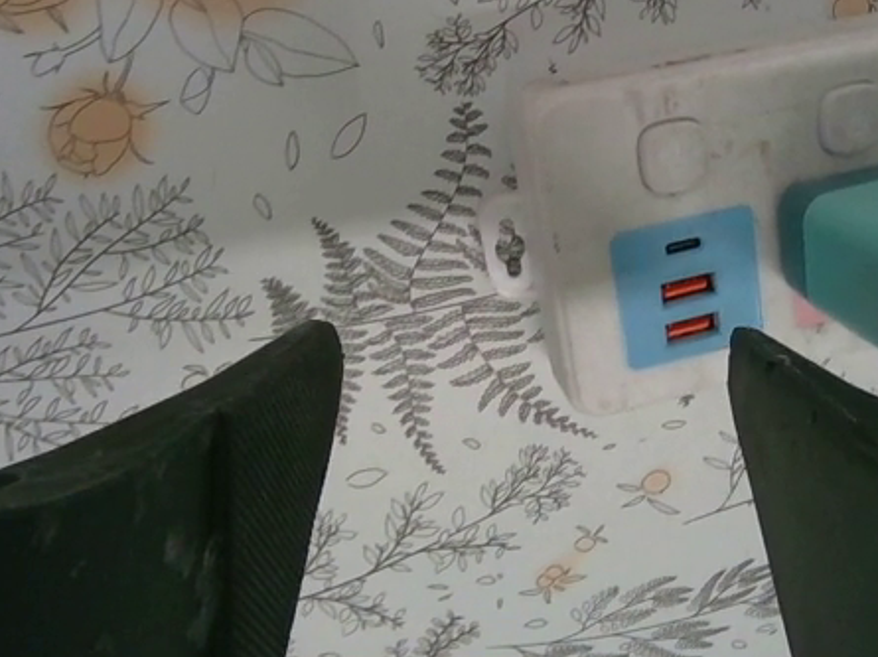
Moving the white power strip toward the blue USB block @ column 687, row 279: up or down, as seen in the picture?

down

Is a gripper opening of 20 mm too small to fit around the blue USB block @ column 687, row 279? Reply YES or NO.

YES

